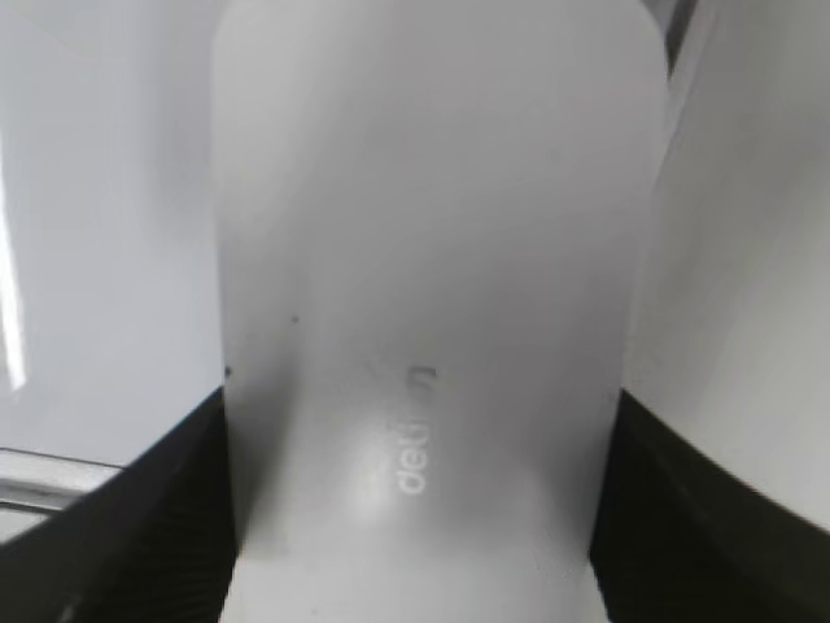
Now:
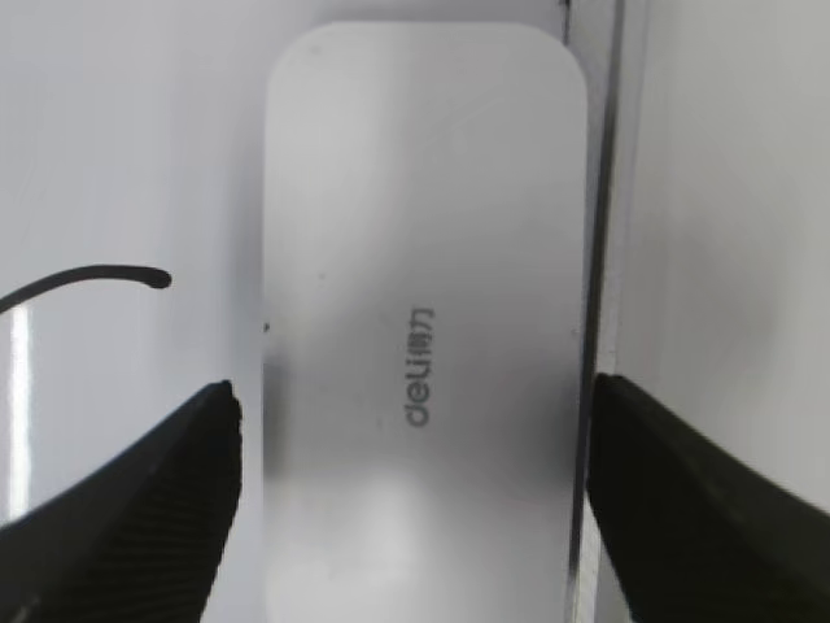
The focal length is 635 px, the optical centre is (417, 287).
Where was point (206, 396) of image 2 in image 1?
on the gripper
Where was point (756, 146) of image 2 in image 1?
out of view
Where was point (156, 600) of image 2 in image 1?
on the gripper
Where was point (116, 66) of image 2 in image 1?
out of view
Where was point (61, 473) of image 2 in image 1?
out of view
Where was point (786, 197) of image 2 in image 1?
out of view
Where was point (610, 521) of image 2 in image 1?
on the gripper
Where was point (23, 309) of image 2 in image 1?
out of view
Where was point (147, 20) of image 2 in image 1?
out of view
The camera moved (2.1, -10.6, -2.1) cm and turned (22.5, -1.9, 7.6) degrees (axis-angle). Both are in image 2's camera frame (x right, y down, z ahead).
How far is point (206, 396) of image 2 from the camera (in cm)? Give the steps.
Same point in image 1: it moves with the camera, so can't triangulate
Depth by eye ≈ 10.8 cm
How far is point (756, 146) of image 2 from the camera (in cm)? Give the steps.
Same point in image 1: out of view, so can't triangulate
Depth by eye ≈ 15.9 cm
